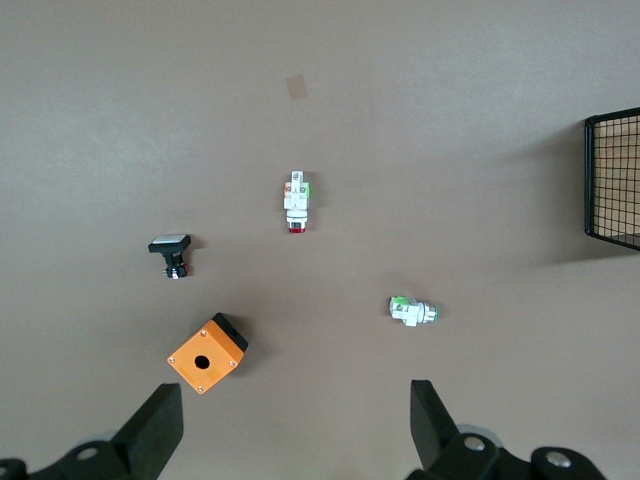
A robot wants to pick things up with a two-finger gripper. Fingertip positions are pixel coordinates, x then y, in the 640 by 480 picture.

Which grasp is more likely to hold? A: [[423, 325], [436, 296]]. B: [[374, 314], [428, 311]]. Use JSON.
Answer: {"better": "A", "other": "finger_hits_object"}

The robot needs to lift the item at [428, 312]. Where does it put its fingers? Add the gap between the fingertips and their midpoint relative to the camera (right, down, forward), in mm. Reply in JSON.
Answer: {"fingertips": [[410, 328], [413, 286]], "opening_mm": 65, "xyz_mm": [129, 92, 561]}

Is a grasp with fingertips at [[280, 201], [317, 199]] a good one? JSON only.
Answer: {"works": true}

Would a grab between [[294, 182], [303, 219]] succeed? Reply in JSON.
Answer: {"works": false, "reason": "too_narrow"}

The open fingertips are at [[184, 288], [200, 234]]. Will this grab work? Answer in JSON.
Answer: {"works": false, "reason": "slips"}

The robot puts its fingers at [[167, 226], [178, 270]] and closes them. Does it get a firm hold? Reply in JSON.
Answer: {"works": false, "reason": "slips"}

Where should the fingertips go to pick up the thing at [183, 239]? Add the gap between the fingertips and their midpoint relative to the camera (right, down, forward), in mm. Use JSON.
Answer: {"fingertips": [[175, 284], [177, 226]], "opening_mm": 88, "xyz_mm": [-215, 18, 568]}

